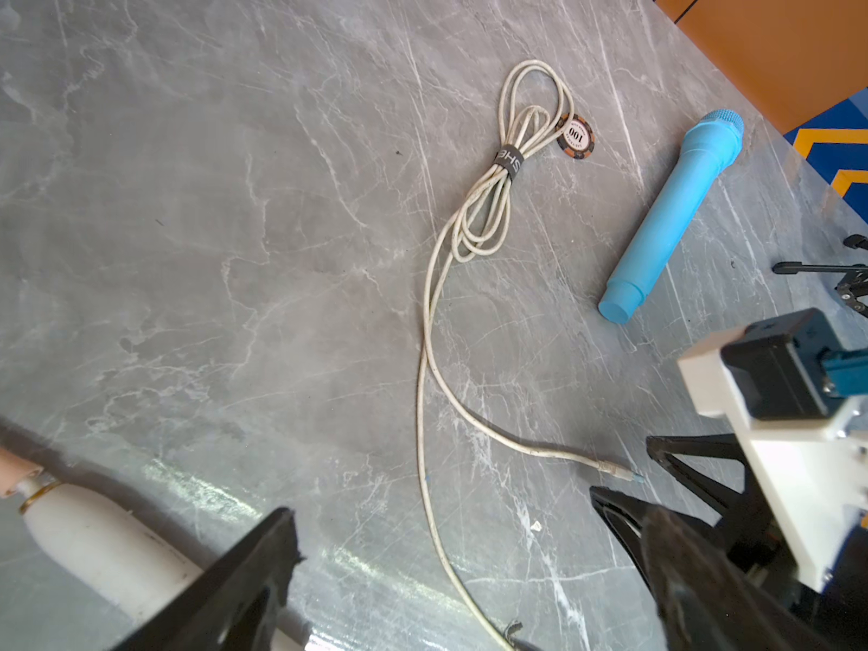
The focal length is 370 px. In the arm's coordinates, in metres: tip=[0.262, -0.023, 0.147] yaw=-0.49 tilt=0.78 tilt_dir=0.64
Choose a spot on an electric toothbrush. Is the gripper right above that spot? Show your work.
Electric toothbrush: pixel (97, 541)
Where the gripper would land: (384, 460)
Gap right in the picture ≈ -0.119 m
Gap up in the picture ≈ -0.023 m
Picture right, in the arm's axes = (cos(yaw), sin(yaw)) = (cos(-0.49), sin(-0.49)) = (0.882, -0.471)
Picture up, in the arm's axes = (-sin(yaw), cos(yaw)) = (0.471, 0.882)
Move = gap right · picture right + gap up · picture up = -0.119 · (0.882, -0.471) + (-0.023) · (0.471, 0.882) = (-0.116, 0.036) m
Target = tip + move = (0.262, -0.023) + (-0.116, 0.036) = (0.146, 0.013) m
Distance to move = √((-0.116)² + 0.036²) = 0.121 m
Lined up (within 0.02 m)? 0.121 ≥ 0.02, so no
